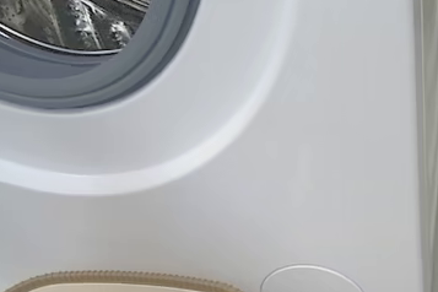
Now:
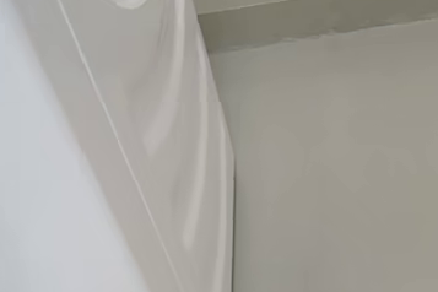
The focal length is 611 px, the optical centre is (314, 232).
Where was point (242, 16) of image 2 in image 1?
out of view
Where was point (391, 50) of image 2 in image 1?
out of view
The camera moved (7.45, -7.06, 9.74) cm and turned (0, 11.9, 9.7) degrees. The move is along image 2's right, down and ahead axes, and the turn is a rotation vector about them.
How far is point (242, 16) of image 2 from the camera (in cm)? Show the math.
In image 1: out of view, so can't triangulate
Depth ≈ 94.2 cm
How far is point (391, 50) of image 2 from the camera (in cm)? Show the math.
In image 1: out of view, so can't triangulate
Depth ≈ 90.5 cm
